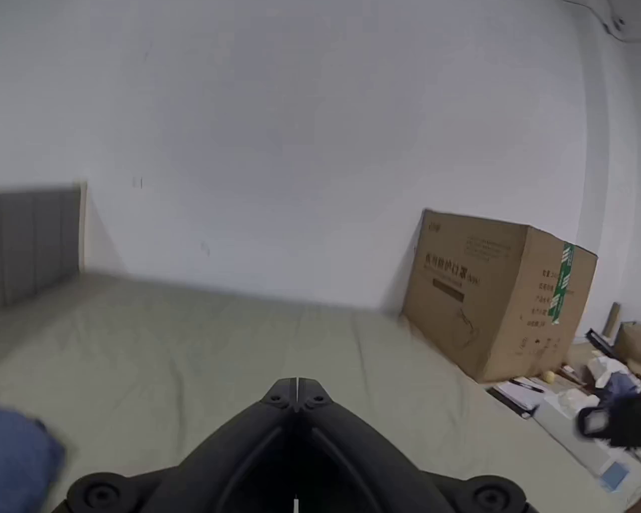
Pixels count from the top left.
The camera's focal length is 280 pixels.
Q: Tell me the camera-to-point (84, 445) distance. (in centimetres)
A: It's 27.4 centimetres away.
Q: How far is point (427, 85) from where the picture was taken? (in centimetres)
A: About 112.1 centimetres from the camera.
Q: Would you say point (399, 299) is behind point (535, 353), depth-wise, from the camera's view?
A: yes
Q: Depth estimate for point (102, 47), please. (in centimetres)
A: The depth is 79.2 centimetres.
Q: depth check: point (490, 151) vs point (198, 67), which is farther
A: Point (490, 151) is further.
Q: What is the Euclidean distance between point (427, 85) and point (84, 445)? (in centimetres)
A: It's about 163.9 centimetres.
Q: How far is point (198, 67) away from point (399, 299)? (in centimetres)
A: approx 137.1 centimetres
